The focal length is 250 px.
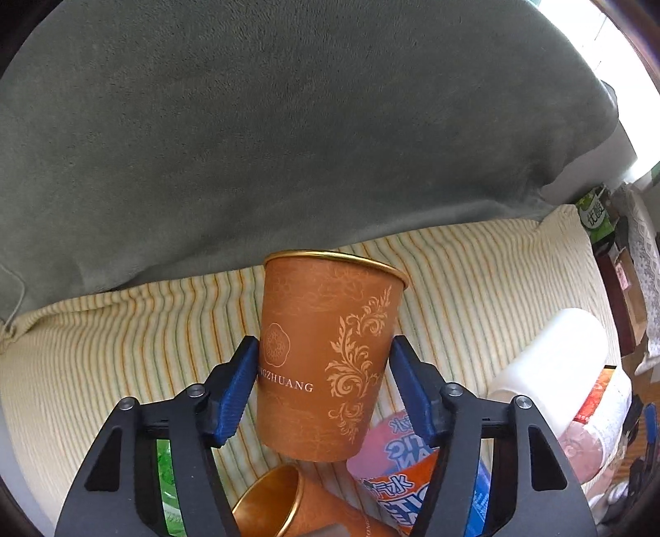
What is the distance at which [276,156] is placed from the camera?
14.7cm

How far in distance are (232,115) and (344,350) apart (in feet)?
0.42

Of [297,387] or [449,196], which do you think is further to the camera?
[449,196]

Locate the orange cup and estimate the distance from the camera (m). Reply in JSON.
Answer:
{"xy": [326, 355], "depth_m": 0.091}

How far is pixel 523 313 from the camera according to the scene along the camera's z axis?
0.17m

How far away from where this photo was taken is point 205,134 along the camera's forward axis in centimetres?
11.4

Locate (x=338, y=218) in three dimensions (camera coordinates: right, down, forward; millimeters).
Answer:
(9, -41, 183)

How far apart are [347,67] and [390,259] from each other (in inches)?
4.90

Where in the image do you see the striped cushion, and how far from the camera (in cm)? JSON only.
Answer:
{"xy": [124, 331], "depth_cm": 13.0}

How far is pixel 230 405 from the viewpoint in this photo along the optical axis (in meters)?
0.07

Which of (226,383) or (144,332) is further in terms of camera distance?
(144,332)

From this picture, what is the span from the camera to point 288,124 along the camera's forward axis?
12.8 centimetres

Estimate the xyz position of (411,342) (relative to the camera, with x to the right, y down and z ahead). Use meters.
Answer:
(0.054, 0.043, 0.152)

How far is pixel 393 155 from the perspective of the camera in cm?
17.4

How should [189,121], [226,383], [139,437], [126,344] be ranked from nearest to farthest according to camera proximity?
[139,437], [226,383], [189,121], [126,344]

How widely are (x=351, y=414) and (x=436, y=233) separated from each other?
0.15m

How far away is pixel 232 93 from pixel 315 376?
0.447 feet

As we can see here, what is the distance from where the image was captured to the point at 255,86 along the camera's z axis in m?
0.10

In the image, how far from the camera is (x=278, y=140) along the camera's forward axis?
13.8 cm
